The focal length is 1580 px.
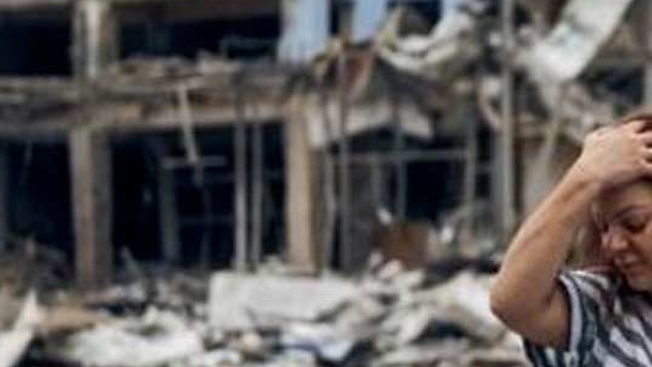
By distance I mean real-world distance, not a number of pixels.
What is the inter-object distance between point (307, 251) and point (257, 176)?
1.46 meters

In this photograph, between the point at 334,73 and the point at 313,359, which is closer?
the point at 313,359

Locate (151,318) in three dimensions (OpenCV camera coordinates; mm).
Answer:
(-1971, 1539, 18182)

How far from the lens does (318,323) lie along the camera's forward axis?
1743 centimetres

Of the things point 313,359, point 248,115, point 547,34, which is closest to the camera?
point 313,359

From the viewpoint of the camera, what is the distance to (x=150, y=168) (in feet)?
98.3

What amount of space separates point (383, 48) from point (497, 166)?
2.32m

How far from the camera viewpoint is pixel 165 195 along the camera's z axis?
93.7ft

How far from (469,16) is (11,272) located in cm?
840

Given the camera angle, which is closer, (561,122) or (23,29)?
(561,122)

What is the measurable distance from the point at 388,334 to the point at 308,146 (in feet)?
26.0

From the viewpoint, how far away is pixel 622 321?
226 cm

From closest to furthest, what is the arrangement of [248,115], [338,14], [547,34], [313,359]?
[313,359], [547,34], [248,115], [338,14]

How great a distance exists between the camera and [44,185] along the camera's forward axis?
31.9m

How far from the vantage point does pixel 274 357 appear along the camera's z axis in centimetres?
1612

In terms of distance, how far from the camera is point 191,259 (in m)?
29.0

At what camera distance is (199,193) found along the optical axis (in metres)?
29.5

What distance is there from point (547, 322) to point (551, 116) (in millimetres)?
19349

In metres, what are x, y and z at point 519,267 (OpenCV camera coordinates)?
(0.28, 0.12, 2.29)

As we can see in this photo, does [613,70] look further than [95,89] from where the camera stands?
No

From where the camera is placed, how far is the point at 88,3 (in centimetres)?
2904

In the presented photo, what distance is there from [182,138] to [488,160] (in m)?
6.14

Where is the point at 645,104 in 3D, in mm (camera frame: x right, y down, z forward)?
(4227, -1055, 20740)
